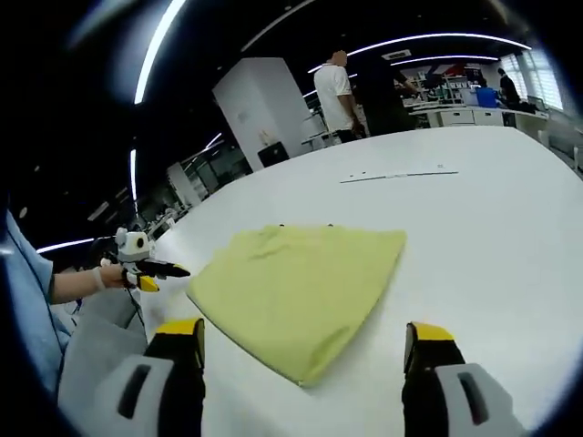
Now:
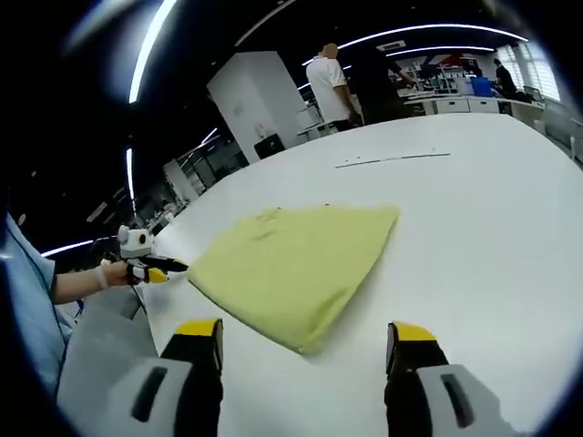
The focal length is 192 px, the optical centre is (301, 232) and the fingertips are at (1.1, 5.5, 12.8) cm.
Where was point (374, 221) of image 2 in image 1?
[380, 247]
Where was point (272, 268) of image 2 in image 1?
[273, 292]
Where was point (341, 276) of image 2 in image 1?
[344, 309]
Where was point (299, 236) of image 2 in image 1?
[301, 259]
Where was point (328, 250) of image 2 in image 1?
[332, 278]
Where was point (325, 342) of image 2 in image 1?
[327, 377]
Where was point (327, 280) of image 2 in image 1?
[330, 312]
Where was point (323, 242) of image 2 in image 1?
[327, 268]
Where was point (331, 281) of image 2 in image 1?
[333, 314]
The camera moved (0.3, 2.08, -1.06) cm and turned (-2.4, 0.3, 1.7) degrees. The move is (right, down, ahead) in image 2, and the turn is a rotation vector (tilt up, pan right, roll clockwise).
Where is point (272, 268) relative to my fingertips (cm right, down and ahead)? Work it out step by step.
Match in image 1: (273, 292)
Lens distortion: too large to triangulate
Depth by eye ≈ 24.8 cm
Right of the camera = (x − centre x) × depth / focal length = (272 − 301) × 24.8 / 192 = -3.7 cm
Down from the camera = (y − centre y) × depth / focal length = (268 − 232) × 24.8 / 192 = 4.7 cm
From the fingertips = (right, down, depth) − fingertips = (-3.7, 4.7, 24.8) − (1.1, 5.5, 12.8) = (-4.8, -0.8, 12.0) cm
Between the fingers? no
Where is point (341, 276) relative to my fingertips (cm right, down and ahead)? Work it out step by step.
Match in image 1: (344, 309)
Lens distortion: too large to triangulate
Depth by eye ≈ 18.3 cm
Right of the camera = (x − centre x) × depth / focal length = (341 − 301) × 18.3 / 192 = 3.8 cm
Down from the camera = (y − centre y) × depth / focal length = (276 − 232) × 18.3 / 192 = 4.2 cm
From the fingertips = (right, down, depth) − fingertips = (3.8, 4.2, 18.3) − (1.1, 5.5, 12.8) = (2.7, -1.3, 5.5) cm
Between the fingers? no
